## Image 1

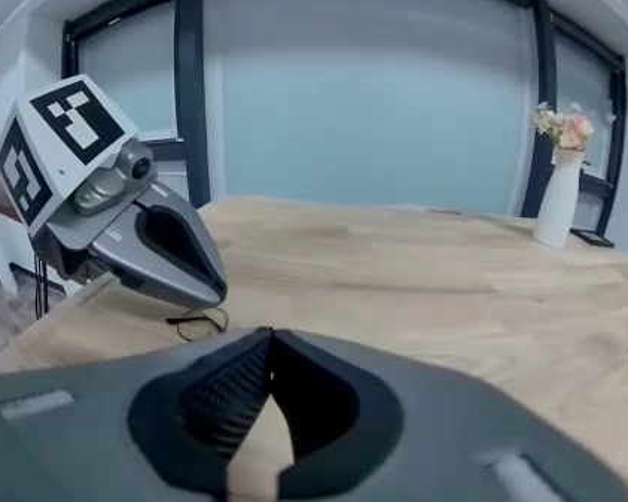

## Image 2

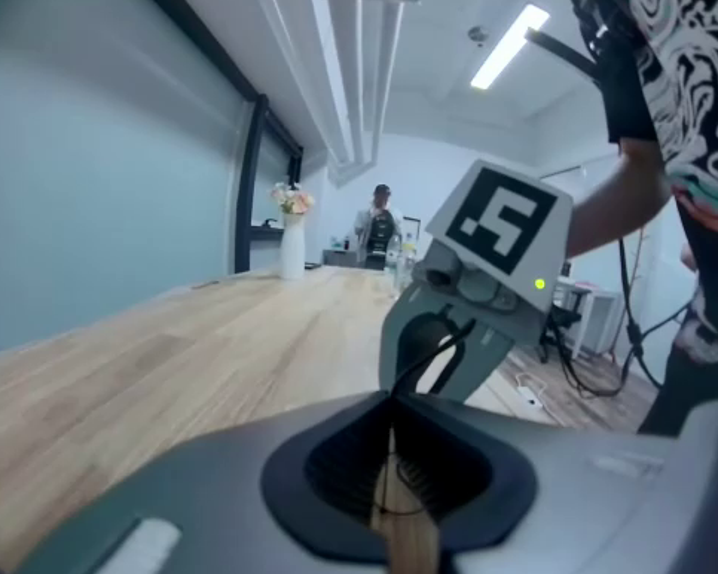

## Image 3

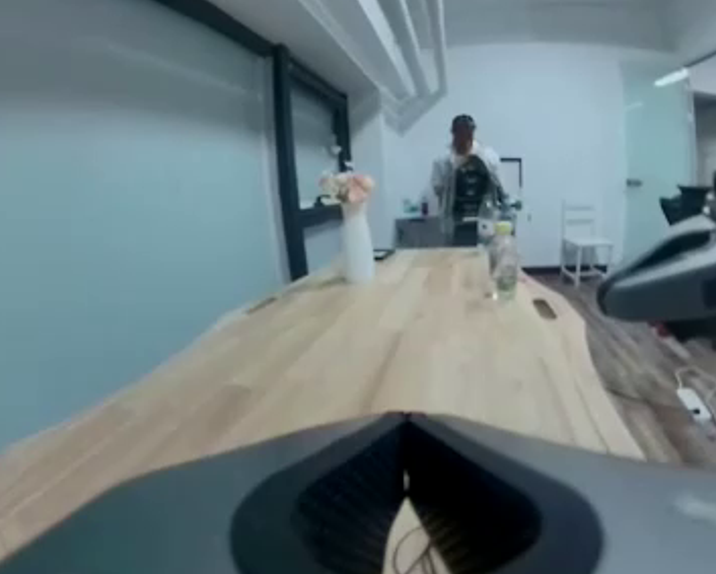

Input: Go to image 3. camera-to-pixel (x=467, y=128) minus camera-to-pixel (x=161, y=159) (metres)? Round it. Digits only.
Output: 1.13
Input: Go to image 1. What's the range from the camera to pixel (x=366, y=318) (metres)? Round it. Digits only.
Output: 0.25
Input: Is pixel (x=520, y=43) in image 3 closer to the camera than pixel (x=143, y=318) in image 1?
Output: no
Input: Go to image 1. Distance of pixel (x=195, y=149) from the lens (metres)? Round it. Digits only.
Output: 0.84
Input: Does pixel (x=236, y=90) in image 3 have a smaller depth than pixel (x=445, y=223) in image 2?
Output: no
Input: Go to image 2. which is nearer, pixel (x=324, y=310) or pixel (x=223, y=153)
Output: pixel (x=324, y=310)
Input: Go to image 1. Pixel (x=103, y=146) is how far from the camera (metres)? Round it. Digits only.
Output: 0.09
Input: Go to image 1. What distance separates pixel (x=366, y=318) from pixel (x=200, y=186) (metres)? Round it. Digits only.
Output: 0.95
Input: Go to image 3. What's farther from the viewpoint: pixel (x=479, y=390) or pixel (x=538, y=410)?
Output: pixel (x=479, y=390)
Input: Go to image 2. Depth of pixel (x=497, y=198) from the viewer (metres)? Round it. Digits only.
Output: 0.11
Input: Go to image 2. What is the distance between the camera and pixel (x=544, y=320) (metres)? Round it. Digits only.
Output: 0.11
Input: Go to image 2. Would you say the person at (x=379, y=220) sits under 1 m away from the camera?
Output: no
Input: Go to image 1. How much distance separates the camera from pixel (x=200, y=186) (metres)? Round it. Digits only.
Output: 0.92
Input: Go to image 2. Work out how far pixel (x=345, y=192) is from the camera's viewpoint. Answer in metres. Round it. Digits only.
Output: 3.18
